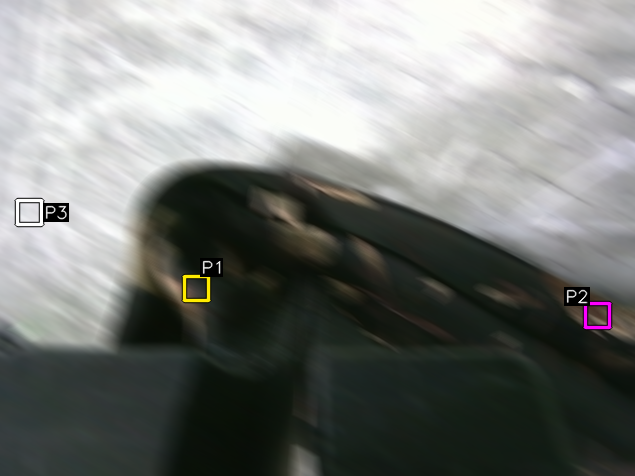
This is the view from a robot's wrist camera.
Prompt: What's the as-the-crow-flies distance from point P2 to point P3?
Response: A string stretched from point P2 to point P3 would measure 31.2 centimetres.

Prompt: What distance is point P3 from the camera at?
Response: The z-distance from the camera to point P3 is 25.6 centimetres.

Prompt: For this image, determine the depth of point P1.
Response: Point P1 lies at roughly 11.2 centimetres from the camera.

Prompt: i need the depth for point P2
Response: From where the picture was taken, point P2 is about 10.6 centimetres away.

